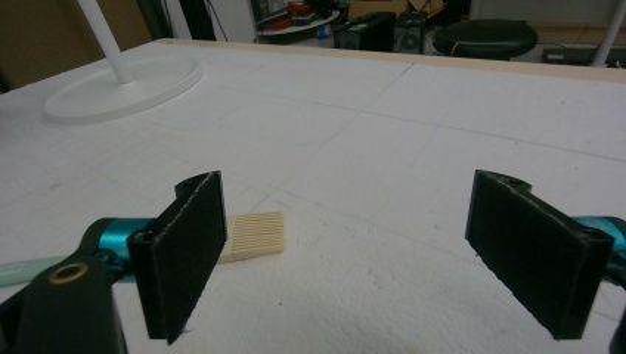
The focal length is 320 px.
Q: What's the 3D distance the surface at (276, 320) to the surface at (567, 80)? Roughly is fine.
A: 0.34 metres.
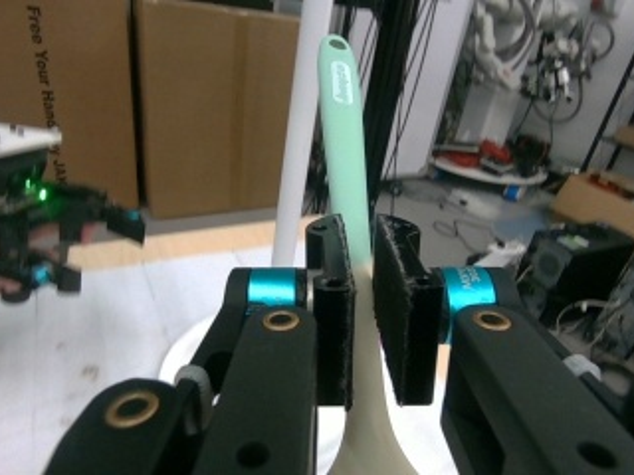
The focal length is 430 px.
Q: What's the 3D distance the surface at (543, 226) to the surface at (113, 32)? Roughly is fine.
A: 2.36 metres.
